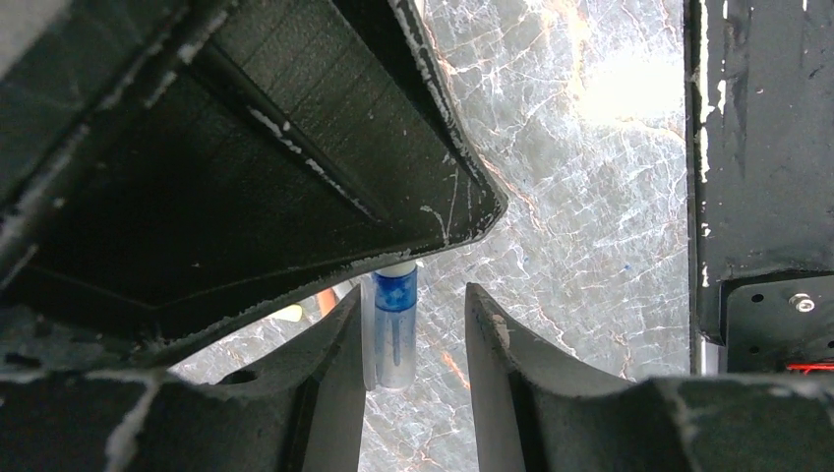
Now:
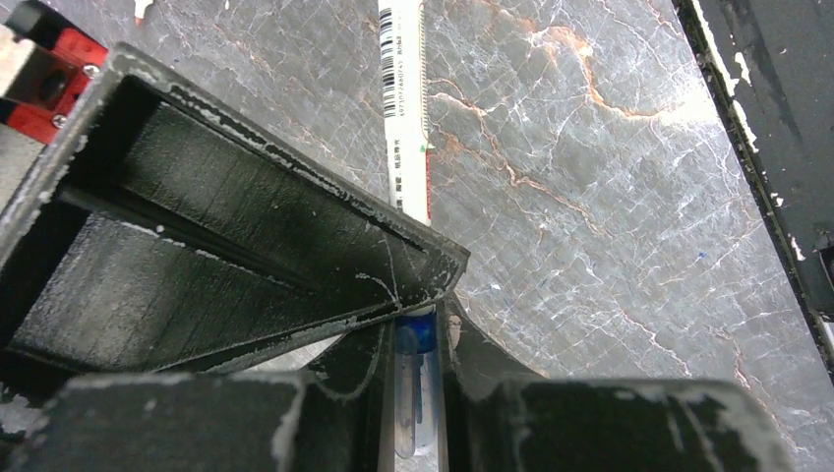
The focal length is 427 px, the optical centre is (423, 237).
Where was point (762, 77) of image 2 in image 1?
[734, 111]
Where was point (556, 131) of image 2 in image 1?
[527, 113]
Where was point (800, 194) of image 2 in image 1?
[724, 229]
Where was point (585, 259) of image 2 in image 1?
[519, 251]
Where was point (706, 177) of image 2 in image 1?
[654, 196]
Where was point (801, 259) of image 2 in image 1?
[705, 285]
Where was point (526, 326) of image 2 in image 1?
[441, 308]
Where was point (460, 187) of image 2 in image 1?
hidden
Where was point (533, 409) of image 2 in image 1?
on the gripper
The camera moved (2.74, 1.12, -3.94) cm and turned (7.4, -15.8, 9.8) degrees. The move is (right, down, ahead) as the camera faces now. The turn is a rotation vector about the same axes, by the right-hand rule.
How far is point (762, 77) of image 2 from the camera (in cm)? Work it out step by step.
Match in image 1: (734, 111)
Lens distortion: small
Without the rotation = (734, 111) rotated by (-7.4, 15.8, -9.8) degrees = (912, 68)
Shift in x = 912 − 762 = 150 px
Pixels from centre = 912 − 423 = 489 px
Depth = (focal length × move right − pixels from centre × move ahead) ÷ shift = (427 × 2.74 − 489 × (-3.94)) ÷ 150 = (1169.98 − (-1926.66)) ÷ 150 = 3096.64 ÷ 150 = 20.6 cm
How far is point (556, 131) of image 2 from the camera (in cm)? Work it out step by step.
Match in image 1: (527, 113)
Lens distortion: small
Without the rotation = (527, 113) rotated by (-7.4, 15.8, -9.8) degrees = (637, 134)
Shift in x = 637 − 556 = 81 px
Pixels from centre = 637 − 423 = 214 px
Depth = (focal length × move right − pixels from centre × move ahead) ÷ shift = (427 × 2.74 − 214 × (-3.94)) ÷ 81 = (1169.98 − (-843.16)) ÷ 81 = 2013.14 ÷ 81 = 24.9 cm
